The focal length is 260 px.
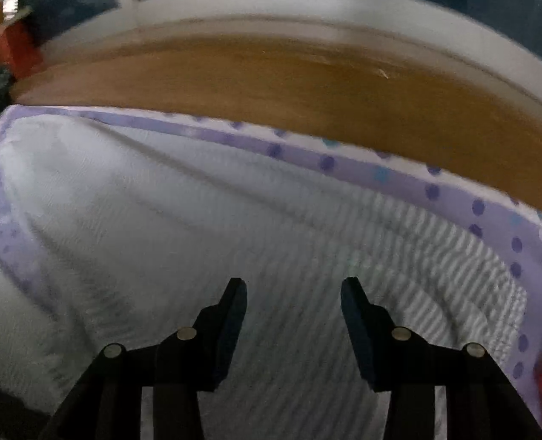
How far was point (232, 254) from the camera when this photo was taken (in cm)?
14.9

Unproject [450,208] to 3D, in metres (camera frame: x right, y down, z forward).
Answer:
(0.118, -0.007, 0.143)

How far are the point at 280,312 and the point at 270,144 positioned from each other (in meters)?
0.119

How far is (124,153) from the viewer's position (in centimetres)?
19.8

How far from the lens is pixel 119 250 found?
0.513ft

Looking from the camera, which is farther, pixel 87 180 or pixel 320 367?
pixel 87 180

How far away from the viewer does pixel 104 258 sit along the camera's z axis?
0.506 ft

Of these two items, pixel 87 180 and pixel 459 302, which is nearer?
pixel 459 302

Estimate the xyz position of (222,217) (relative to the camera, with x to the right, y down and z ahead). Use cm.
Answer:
(-3.0, -0.1, 15.9)

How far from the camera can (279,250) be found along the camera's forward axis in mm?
146

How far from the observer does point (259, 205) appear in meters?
0.159

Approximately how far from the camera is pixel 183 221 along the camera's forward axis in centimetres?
16.3

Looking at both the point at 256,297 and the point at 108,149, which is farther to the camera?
the point at 108,149

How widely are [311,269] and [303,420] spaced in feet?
0.271

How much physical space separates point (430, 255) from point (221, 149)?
157 mm

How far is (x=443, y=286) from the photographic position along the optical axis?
0.116m

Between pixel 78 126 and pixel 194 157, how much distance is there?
0.201 meters
